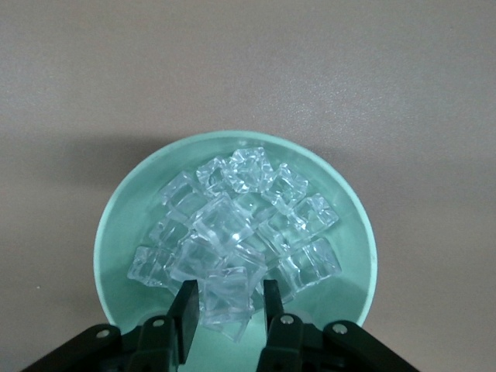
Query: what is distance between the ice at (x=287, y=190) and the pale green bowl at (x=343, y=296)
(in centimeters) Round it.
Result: Around 6 centimeters
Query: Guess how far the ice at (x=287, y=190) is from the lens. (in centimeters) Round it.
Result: Around 16 centimeters
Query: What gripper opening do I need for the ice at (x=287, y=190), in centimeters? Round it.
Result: Around 2 centimeters
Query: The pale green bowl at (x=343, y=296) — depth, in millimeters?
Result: Around 152 millimeters
